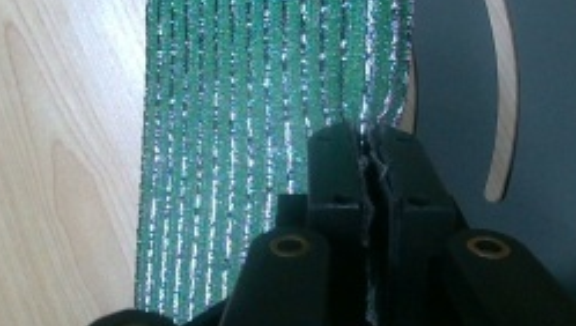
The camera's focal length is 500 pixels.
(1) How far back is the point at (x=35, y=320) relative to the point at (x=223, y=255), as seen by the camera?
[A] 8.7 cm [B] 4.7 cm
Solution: [A] 8.7 cm
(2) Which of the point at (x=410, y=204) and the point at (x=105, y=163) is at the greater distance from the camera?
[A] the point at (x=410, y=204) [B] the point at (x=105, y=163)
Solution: [B] the point at (x=105, y=163)
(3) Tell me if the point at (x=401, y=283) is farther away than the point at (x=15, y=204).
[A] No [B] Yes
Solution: [A] No
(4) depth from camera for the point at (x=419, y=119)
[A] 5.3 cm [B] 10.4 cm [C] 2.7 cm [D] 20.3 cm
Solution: [D] 20.3 cm
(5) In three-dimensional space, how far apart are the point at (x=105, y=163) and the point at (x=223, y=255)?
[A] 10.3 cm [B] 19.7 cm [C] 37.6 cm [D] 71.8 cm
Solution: [A] 10.3 cm
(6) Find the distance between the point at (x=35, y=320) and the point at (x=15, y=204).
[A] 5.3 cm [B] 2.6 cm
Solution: [A] 5.3 cm
